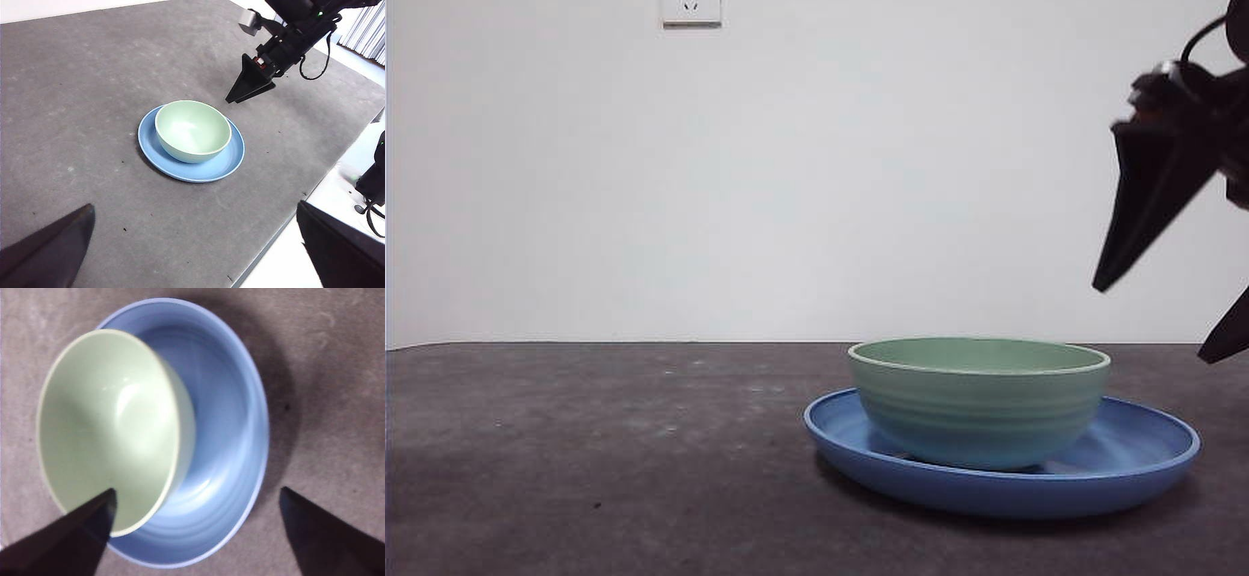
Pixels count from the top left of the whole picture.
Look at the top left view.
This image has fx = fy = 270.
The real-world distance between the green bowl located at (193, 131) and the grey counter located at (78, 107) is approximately 22.7 cm.
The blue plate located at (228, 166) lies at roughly 49.3 cm from the camera.
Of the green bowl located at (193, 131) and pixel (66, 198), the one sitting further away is the green bowl located at (193, 131).
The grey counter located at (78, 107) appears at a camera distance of 53.1 cm.
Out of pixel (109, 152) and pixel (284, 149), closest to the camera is pixel (109, 152).
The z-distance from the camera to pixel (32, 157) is 43.3 cm.
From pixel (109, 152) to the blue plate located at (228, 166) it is 21.2 cm.
